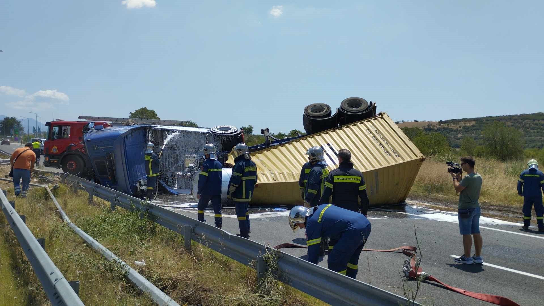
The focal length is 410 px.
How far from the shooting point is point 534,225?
1021 centimetres

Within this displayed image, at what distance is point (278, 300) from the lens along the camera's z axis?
394cm

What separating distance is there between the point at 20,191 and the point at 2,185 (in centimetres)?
349

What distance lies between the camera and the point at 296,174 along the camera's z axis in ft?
37.8

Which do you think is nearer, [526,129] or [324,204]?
[324,204]

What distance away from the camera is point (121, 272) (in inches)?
173

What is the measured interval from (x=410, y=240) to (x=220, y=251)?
185 inches

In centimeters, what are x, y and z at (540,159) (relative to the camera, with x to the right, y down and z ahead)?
(1693, 42, 2555)

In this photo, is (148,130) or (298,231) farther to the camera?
(148,130)

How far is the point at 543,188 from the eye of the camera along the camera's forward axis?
31.3ft

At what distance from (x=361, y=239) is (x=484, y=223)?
7.66 meters

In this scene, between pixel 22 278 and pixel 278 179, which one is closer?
pixel 22 278

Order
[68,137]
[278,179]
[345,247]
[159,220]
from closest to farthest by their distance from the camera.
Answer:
[345,247]
[159,220]
[278,179]
[68,137]

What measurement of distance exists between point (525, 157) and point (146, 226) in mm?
30242

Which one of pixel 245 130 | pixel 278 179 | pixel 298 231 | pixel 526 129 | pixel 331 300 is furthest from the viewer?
pixel 526 129

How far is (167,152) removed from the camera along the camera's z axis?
13617mm

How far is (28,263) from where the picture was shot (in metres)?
5.06

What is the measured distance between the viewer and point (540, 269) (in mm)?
6387

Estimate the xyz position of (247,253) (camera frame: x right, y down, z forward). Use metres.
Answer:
(-0.26, 1.07, 4.35)

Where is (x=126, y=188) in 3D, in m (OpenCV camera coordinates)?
(-4.48, 1.09, 12.51)

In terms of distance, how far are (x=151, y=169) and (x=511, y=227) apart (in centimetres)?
961

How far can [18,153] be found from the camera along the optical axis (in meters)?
10.6

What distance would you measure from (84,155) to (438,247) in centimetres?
1455
